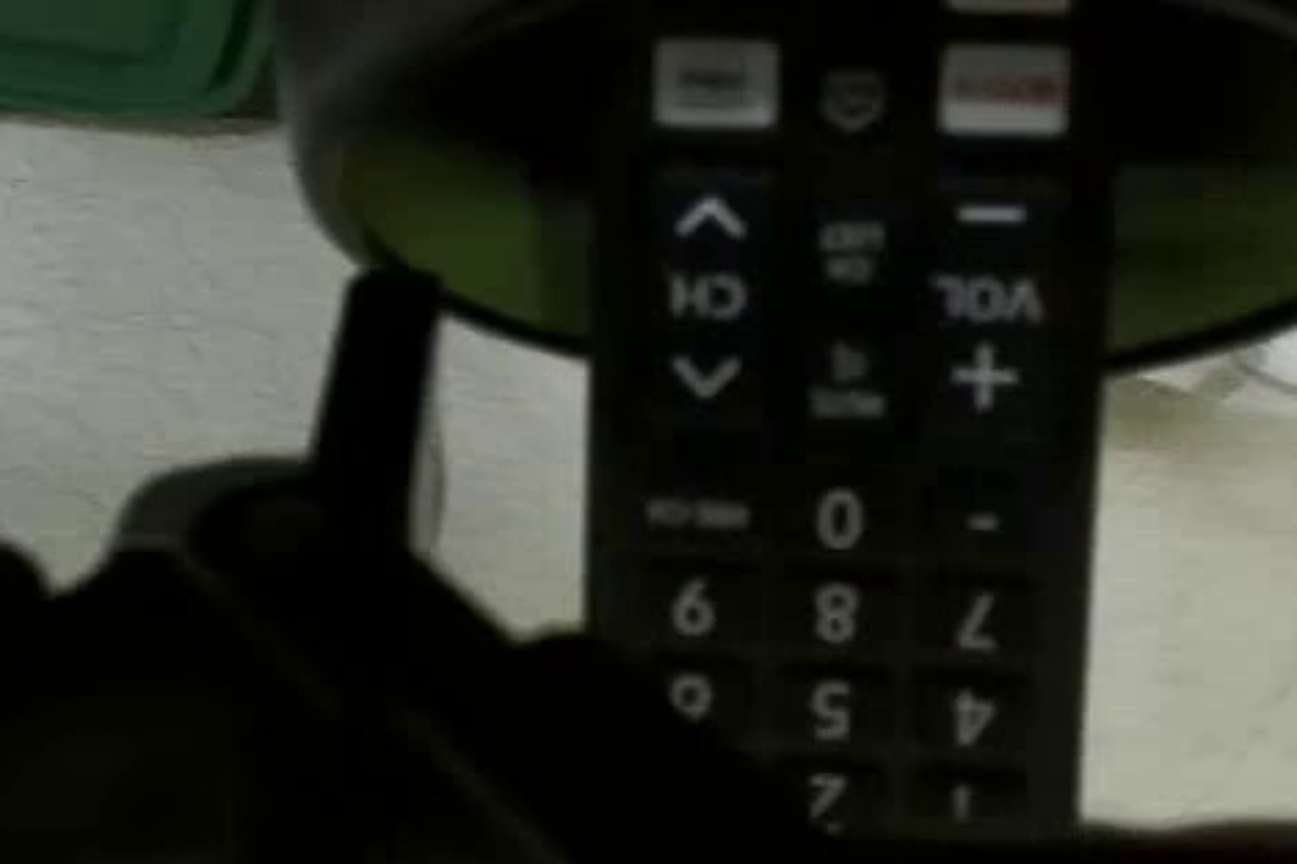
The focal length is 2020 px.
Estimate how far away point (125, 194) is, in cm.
41.0
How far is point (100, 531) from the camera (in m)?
0.39
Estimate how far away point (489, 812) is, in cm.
8.8
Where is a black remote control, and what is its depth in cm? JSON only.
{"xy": [859, 155], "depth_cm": 15.0}
